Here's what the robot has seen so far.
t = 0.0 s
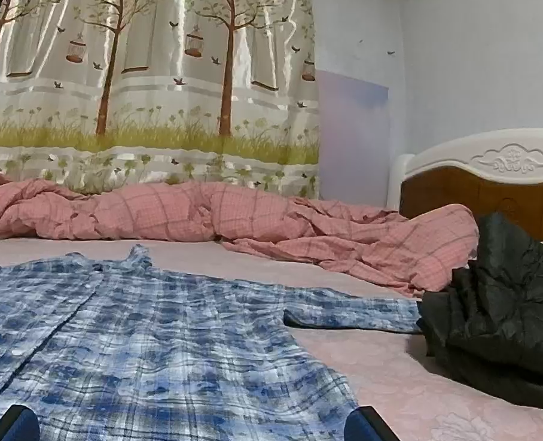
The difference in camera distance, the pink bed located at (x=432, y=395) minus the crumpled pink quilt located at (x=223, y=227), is -2.9 feet.
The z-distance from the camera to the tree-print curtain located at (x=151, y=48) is 4.4 feet.
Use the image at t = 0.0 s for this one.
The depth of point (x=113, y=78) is 4.6 feet.
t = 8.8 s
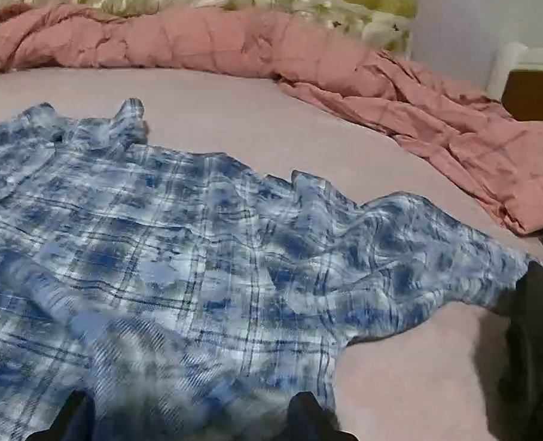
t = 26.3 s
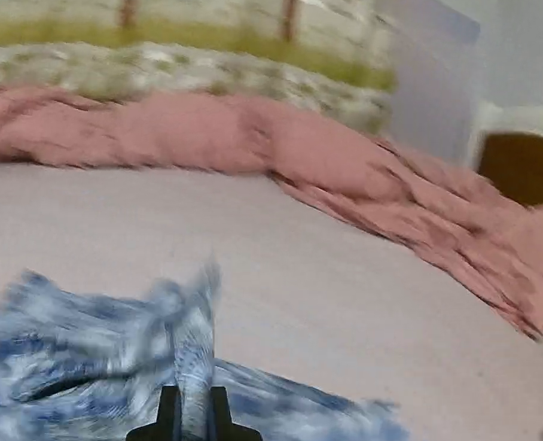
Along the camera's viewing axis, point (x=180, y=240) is 1.7 feet out.
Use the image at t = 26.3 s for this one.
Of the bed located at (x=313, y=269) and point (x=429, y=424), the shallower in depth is point (x=429, y=424).
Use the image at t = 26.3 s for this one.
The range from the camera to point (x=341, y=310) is 1.5 feet.
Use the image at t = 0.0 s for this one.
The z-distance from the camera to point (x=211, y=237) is 4.0 feet.
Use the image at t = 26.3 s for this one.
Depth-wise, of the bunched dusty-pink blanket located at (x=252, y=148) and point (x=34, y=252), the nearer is point (x=34, y=252).
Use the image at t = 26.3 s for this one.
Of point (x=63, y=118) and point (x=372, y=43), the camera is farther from point (x=372, y=43).
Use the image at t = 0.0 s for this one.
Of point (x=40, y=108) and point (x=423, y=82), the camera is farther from point (x=423, y=82).
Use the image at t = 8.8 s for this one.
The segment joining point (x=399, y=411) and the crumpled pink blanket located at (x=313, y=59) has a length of 2.8 feet.
